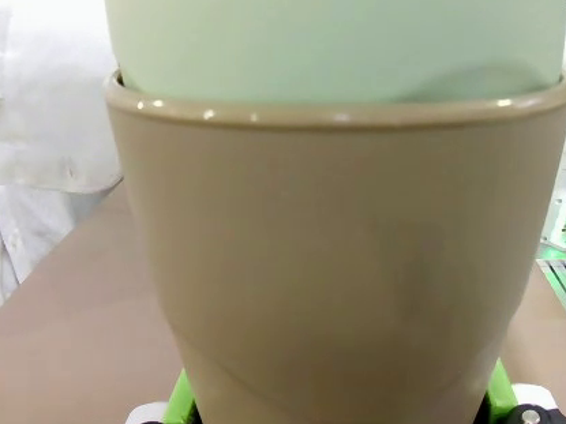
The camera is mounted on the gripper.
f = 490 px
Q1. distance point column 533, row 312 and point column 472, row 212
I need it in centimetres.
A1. Around 46.0 cm.

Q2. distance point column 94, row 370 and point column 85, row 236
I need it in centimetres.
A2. Around 27.0 cm.

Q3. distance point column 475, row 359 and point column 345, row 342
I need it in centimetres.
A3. Around 2.7 cm.

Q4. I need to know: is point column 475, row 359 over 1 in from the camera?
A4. Yes.

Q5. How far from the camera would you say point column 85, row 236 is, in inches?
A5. Around 24.7 in.

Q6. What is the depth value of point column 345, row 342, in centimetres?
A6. Around 6.9 cm.

